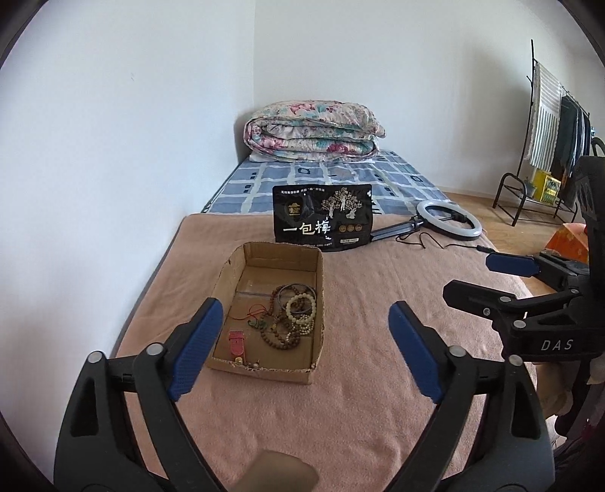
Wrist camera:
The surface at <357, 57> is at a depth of 122.6 cm.
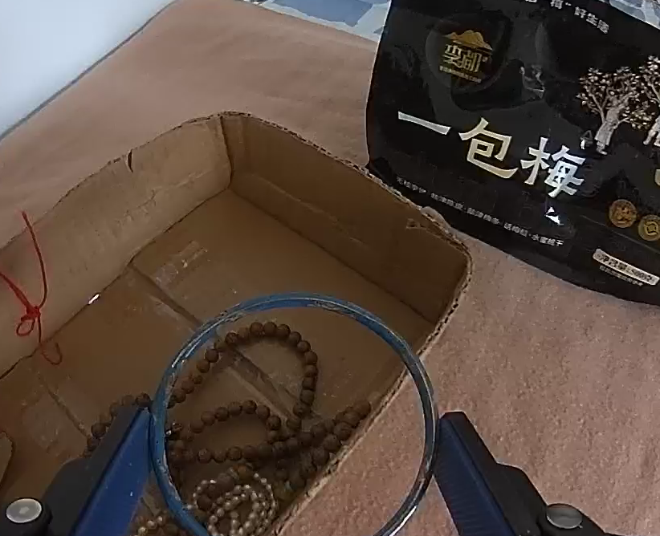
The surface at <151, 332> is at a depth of 23.9 cm.
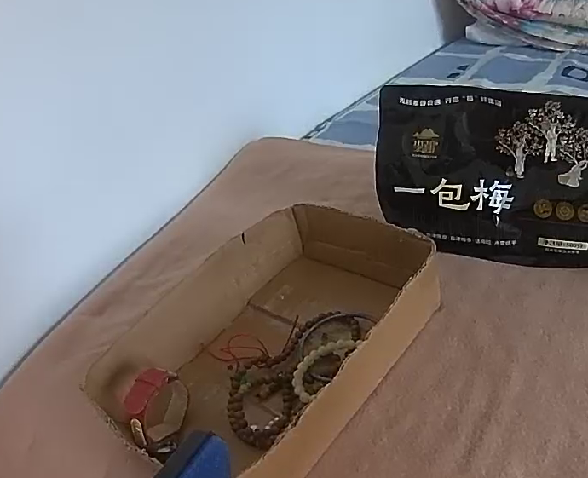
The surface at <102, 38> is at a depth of 54.2 cm.
